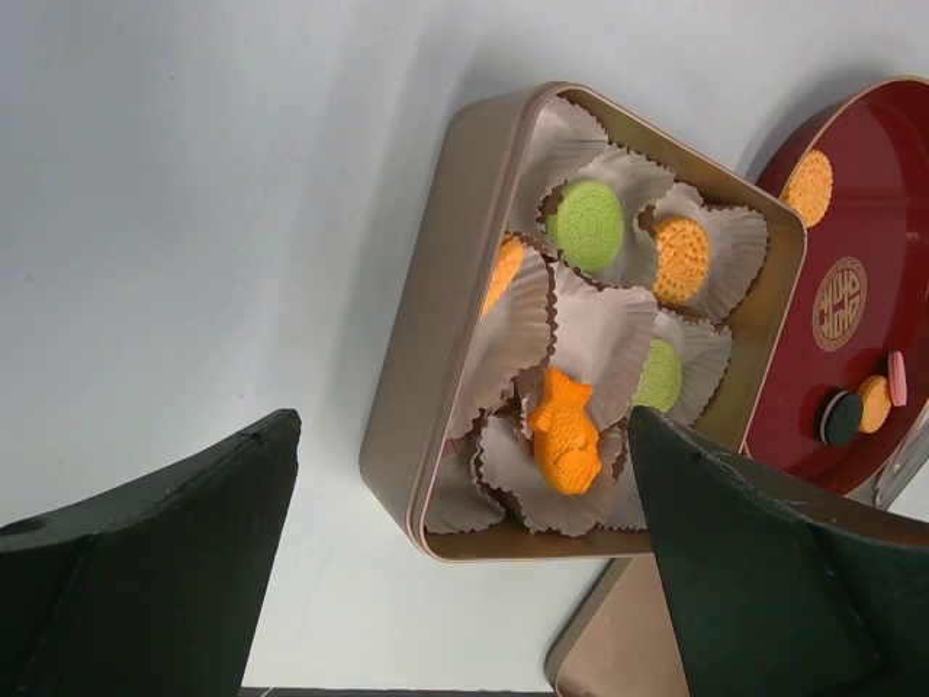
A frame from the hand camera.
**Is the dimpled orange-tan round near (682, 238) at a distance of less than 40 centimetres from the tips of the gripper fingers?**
yep

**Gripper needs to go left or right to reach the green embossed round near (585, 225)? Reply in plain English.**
The answer is right.

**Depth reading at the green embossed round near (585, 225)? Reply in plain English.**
26.9 centimetres or so.

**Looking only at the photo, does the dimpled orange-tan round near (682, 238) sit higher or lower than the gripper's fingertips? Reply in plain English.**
In the photo, the dimpled orange-tan round near (682, 238) appears higher than the gripper's fingertips.

